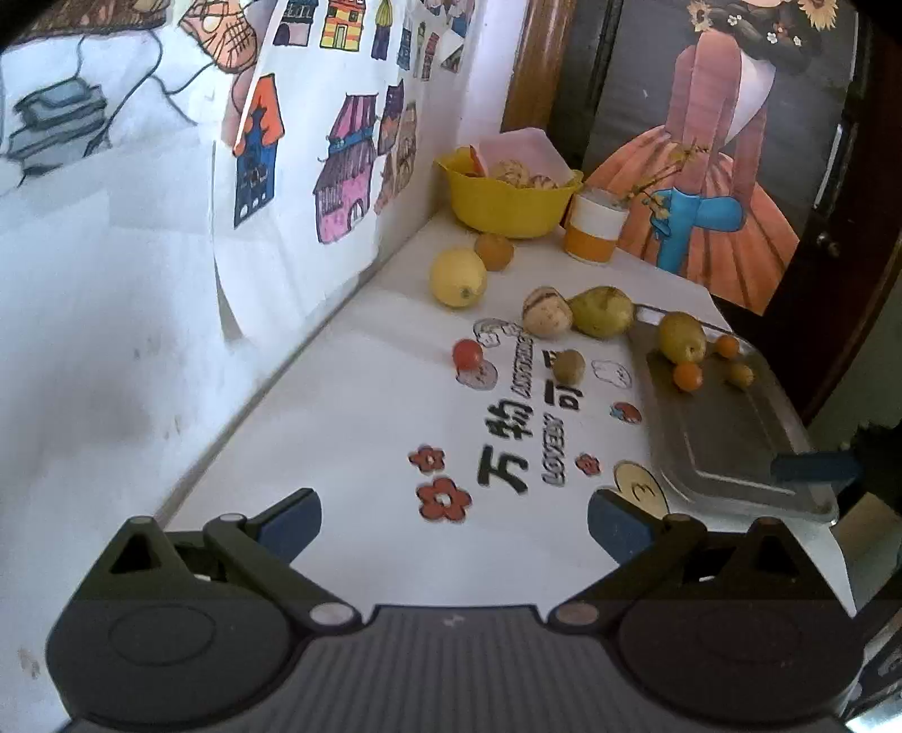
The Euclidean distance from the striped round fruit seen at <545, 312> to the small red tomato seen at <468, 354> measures 0.090 m.
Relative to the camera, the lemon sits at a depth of 0.362 m.
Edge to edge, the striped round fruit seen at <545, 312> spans 0.045 m.
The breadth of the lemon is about 0.053 m.
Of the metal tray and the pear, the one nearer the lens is the metal tray.
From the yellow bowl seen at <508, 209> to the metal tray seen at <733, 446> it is 0.394 m.
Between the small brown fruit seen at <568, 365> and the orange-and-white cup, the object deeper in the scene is the orange-and-white cup.
